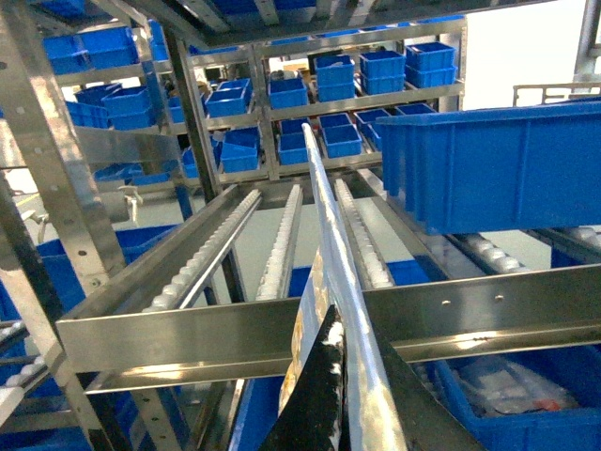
When point (227, 222) and point (208, 358) are compared by camera distance, the farther is point (227, 222).
Point (186, 28) appears at a camera distance of 36.4 in.
The distance of point (42, 143) from point (554, 318) is about 26.5 in.
The vector from point (186, 28) to point (208, 358) has a length of 32.5 in.
Along the camera's viewing axis, point (554, 318) is 17.3 in out.
The estimated depth of point (444, 395) from the camera is 35.1 in.
